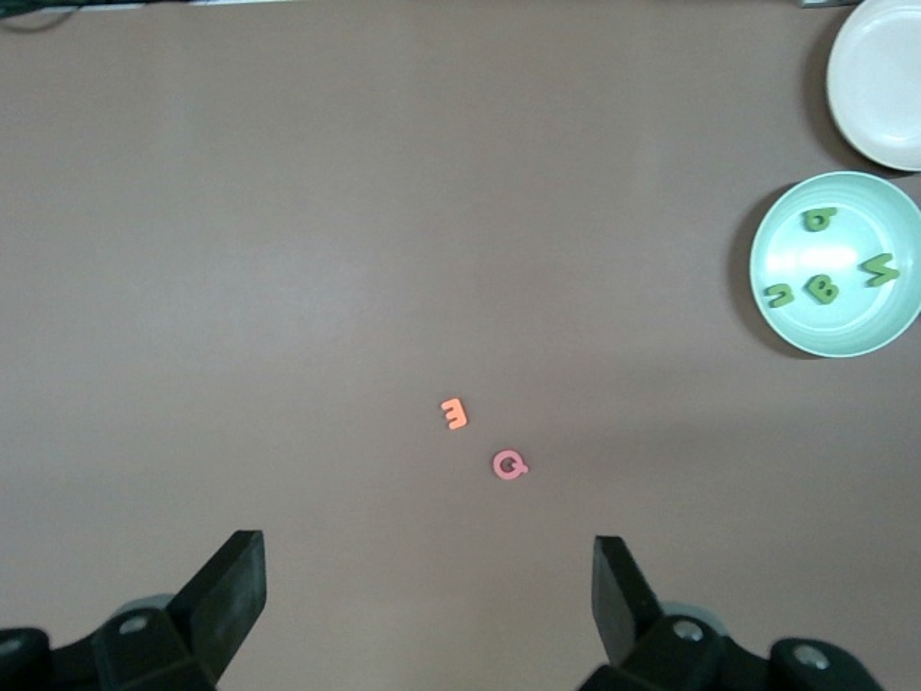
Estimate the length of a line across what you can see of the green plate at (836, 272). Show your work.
Physical size ≈ 19.7 cm
Opposite edges: (835, 173), (835, 356)
Apparent size = 356 - 173 = 183 px
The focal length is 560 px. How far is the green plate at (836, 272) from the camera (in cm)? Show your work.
Depth = focal length · physical size / apparent size = 560 · 19.7 / 183 = 60.3 cm
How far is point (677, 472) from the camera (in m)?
0.63
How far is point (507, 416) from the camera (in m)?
0.63
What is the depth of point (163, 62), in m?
0.61
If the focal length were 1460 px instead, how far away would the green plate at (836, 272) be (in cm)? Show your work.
Depth = focal length · physical size / apparent size = 1460 · 19.7 / 183 = 157.2 cm
